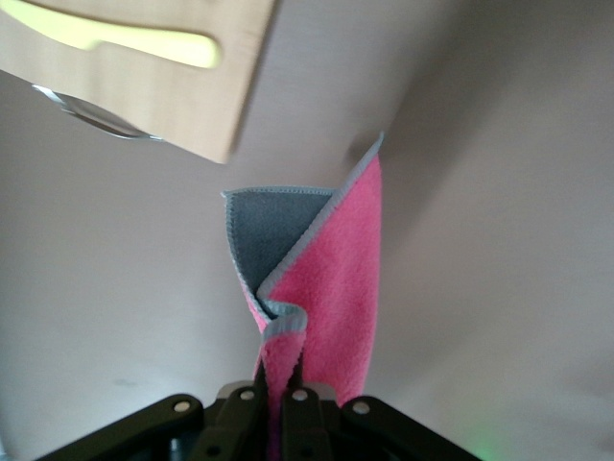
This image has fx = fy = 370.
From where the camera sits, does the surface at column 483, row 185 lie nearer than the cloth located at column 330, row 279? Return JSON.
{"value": false}

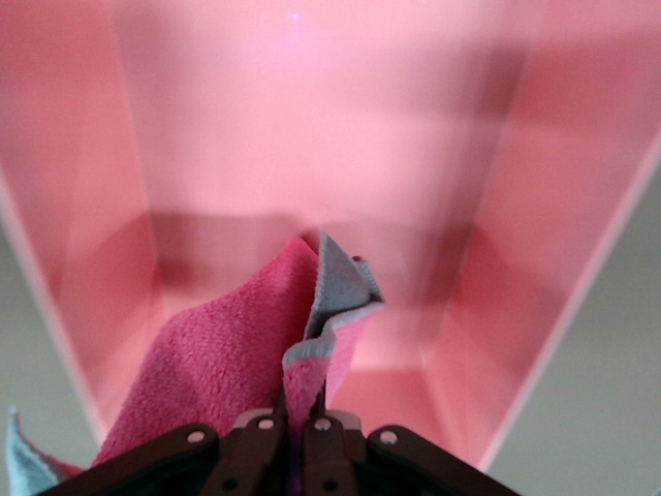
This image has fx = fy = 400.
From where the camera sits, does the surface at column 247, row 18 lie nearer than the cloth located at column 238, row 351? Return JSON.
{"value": false}

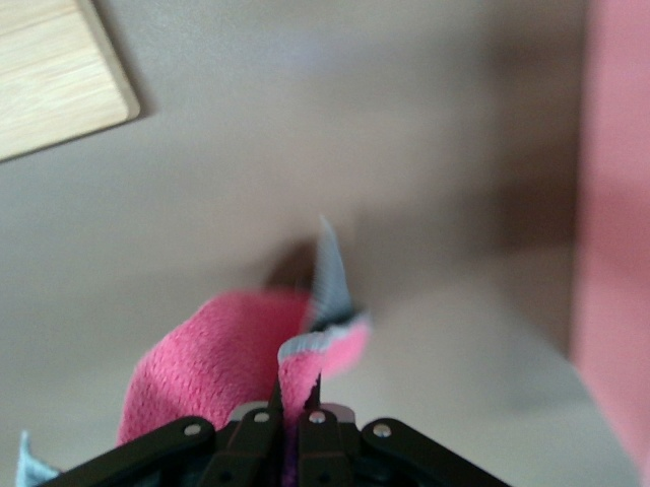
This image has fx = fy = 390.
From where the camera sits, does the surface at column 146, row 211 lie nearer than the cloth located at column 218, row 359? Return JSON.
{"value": false}

